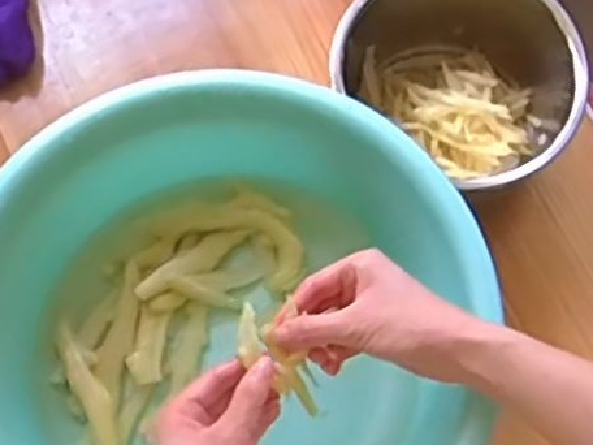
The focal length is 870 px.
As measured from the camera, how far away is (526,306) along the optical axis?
0.725 meters

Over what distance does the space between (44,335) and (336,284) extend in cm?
25.3

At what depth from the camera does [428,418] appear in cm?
65.7

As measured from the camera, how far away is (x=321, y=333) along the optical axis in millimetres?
562

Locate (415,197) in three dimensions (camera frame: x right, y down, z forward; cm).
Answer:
(8.6, -1.8, 62.6)

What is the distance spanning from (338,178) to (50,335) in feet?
0.851

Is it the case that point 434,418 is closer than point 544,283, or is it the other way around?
point 434,418

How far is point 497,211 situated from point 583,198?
0.252ft

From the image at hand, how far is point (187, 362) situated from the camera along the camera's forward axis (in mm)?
693

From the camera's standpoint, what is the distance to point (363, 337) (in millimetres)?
553

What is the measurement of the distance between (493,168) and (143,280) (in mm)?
305

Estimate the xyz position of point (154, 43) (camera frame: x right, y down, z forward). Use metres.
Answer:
(-0.129, -0.163, 0.809)

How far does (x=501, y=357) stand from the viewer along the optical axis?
0.514m

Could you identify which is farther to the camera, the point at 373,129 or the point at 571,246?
the point at 571,246

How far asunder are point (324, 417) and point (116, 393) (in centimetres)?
16.3

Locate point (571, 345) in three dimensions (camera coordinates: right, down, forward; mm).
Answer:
(230, 103, 717)

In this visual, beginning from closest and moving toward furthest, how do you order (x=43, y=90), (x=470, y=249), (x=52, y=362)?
(x=470, y=249), (x=52, y=362), (x=43, y=90)

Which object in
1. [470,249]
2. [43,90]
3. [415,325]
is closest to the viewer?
[415,325]

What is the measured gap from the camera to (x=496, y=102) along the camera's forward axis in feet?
2.435

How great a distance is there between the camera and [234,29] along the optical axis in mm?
815

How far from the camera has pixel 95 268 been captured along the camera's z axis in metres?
0.719

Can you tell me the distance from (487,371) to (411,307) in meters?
0.063
